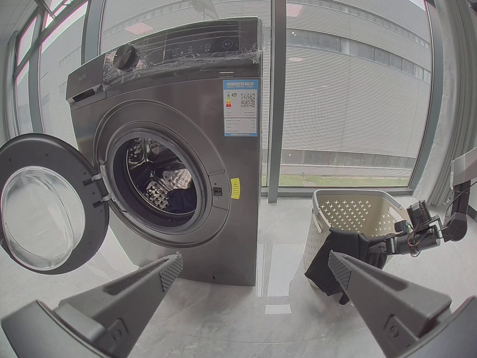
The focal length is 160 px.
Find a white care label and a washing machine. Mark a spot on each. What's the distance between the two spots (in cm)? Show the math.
White care label: pixel (241, 94), depth: about 27.6 cm
Washing machine: pixel (165, 110), depth: about 29.8 cm
Difference in the image plane: about 16.4 cm
Depth difference = 29.8 - 27.6 = 2.2 cm
Total distance = sqrt(difference in the image plane^2 + depth difference^2) = sqrt(16.4^2 + 2.2^2) = 16.5 cm
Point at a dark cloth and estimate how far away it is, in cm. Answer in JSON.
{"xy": [353, 244], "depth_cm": 38.0}
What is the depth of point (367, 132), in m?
1.051
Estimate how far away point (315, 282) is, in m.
0.460
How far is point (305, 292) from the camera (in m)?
0.544
